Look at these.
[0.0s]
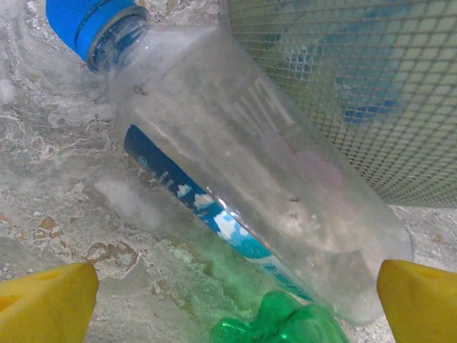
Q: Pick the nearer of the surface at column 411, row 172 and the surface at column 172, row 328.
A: surface at column 411, row 172
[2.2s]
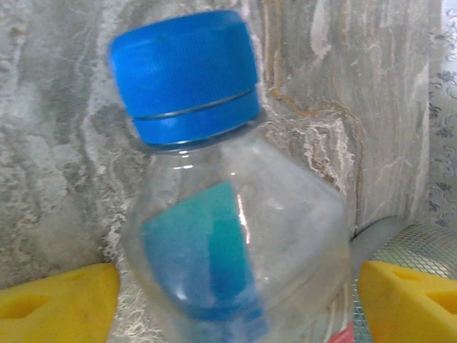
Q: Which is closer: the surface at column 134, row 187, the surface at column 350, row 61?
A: surface at column 134, row 187
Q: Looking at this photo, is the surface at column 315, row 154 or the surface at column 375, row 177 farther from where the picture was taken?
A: surface at column 375, row 177
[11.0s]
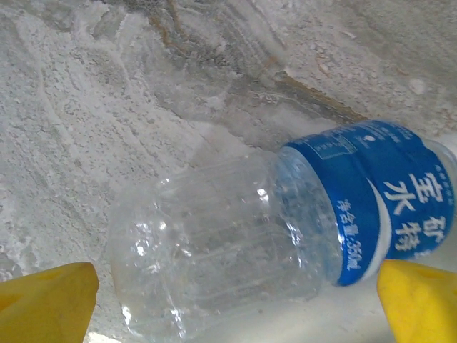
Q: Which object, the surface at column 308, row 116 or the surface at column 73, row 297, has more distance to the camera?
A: surface at column 308, row 116
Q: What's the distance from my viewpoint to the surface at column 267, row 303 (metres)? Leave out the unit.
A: 0.143
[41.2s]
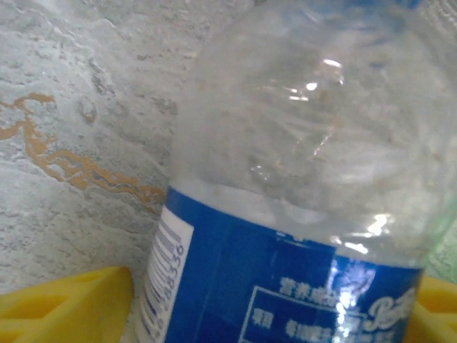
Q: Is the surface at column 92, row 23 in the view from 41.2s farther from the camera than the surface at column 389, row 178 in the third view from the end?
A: nope
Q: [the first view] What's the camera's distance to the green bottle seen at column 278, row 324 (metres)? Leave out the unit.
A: 0.106
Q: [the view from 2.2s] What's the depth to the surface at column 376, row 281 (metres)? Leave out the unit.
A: 0.079
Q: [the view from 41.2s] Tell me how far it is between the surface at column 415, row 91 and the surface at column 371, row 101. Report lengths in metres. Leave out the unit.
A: 0.018
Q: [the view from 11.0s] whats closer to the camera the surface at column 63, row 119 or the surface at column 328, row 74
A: surface at column 63, row 119
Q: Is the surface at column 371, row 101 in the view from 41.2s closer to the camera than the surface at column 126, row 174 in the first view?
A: yep
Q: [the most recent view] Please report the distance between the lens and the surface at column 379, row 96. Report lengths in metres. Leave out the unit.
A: 0.098
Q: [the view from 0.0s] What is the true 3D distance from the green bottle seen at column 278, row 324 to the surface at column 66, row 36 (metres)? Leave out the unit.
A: 0.132
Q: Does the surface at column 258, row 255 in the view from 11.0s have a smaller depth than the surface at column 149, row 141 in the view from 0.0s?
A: nope
